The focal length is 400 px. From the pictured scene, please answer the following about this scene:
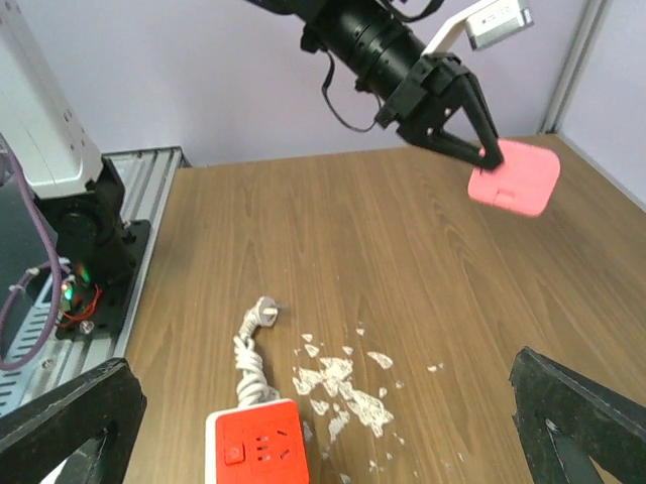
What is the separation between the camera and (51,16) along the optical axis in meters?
0.57

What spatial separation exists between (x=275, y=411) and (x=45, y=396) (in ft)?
0.76

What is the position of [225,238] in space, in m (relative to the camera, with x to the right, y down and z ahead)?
(-0.139, -0.007, 0.554)

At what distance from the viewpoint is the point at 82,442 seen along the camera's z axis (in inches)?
2.85

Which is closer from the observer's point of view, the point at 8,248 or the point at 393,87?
the point at 393,87

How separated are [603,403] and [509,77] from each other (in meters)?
0.77

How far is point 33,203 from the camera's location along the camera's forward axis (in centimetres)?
38.5

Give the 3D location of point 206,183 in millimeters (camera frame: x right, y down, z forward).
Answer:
(-196, -101, 656)

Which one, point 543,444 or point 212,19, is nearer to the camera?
point 543,444

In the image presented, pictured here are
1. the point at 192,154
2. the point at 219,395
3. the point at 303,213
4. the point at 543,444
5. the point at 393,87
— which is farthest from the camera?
the point at 192,154

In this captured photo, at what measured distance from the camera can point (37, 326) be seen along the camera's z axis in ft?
1.49

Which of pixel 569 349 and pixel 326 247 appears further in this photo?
pixel 326 247

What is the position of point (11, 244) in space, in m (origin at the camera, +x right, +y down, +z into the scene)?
(-0.441, 0.001, 0.550)

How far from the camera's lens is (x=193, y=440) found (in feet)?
1.17

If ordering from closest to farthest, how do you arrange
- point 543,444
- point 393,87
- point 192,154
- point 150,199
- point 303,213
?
point 543,444 < point 393,87 < point 303,213 < point 150,199 < point 192,154

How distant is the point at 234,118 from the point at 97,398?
0.69 metres

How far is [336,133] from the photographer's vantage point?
0.74 meters

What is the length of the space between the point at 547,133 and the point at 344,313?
56.5 cm

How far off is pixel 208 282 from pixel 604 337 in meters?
0.45

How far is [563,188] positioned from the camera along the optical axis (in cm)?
61.2

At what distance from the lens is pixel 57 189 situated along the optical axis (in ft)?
1.25

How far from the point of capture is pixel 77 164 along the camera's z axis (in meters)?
0.38

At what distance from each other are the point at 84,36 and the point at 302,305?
0.53 m
